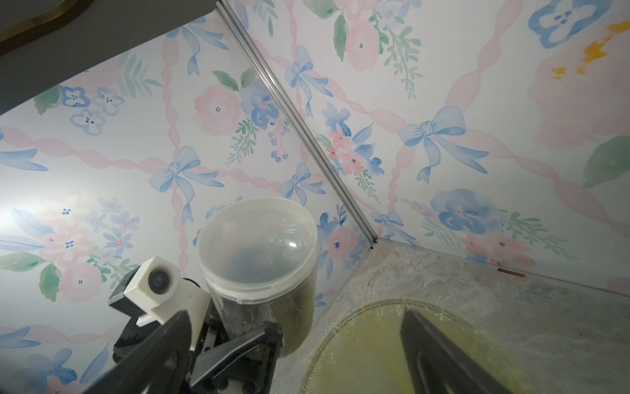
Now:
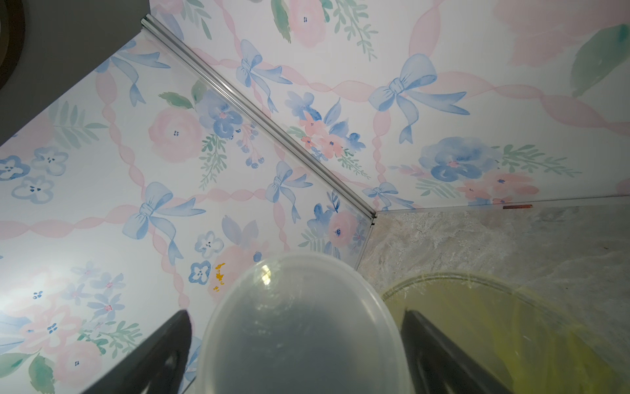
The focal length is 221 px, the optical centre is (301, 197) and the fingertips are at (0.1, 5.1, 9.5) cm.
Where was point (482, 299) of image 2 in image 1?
[450, 331]
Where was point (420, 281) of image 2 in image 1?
[400, 303]
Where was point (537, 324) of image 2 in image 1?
[488, 362]
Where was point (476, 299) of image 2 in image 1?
[445, 328]
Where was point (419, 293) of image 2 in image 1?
[396, 313]
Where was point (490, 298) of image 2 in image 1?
[457, 333]
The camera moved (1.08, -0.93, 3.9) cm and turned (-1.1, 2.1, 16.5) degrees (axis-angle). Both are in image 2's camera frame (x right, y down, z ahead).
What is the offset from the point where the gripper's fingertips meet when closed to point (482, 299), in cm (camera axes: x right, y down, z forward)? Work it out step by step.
In image 1: (450, 331)
Lens distortion: small, but non-square pixels can throw off triangulation
Depth ~ 23.6 cm
Right of the camera ~ 19.5 cm
Down from the camera ~ 10.2 cm
From the fingertips = (right, down, depth) - fingertips = (19.5, 10.2, 23.6) - (0.1, 5.1, 9.5) = (19.4, 5.1, 14.1) cm
Between the fingers? no
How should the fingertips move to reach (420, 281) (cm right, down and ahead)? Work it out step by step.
In image 1: (400, 303)
Lens distortion: small, but non-square pixels can throw off triangulation
Depth ~ 28.7 cm
Right of the camera ~ 15.6 cm
Down from the camera ~ 10.3 cm
From the fingertips = (right, down, depth) - fingertips = (15.6, 10.3, 28.7) - (0.1, 5.1, 9.5) = (15.5, 5.2, 19.2) cm
Between the fingers? no
